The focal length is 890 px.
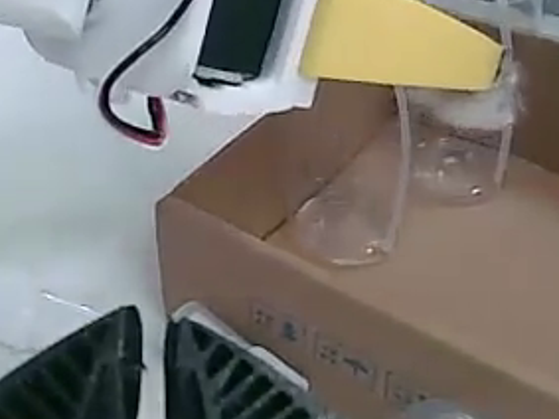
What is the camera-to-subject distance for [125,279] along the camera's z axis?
1.035 ft

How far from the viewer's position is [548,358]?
0.962 ft

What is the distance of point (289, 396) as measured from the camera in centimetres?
11.6

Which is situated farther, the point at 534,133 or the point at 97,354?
the point at 534,133

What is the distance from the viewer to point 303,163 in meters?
0.333

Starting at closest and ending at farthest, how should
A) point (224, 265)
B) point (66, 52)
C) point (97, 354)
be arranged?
point (97, 354), point (66, 52), point (224, 265)

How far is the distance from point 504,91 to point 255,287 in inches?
5.25

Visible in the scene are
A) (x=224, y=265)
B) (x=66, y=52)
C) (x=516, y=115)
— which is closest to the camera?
(x=66, y=52)

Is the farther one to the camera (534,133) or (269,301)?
(534,133)

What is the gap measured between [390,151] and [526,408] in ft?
0.581

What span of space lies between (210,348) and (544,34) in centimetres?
23.8

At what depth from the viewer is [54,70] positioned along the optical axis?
43.6cm

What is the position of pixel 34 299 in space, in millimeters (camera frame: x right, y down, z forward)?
(-86, 32, 306)

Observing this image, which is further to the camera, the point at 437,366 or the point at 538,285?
the point at 538,285

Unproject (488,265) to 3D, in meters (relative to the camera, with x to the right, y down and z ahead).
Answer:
(0.074, 0.020, 0.326)

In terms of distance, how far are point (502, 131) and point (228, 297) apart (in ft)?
0.451

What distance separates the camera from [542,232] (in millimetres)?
341

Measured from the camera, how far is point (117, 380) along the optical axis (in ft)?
0.404

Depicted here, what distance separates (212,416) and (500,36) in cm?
23.0

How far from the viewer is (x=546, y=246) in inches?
13.18

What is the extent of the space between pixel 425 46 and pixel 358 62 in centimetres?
3.0

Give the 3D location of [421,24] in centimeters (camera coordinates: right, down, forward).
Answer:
(3.5, -4.6, 22.9)

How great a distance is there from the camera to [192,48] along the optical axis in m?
0.176
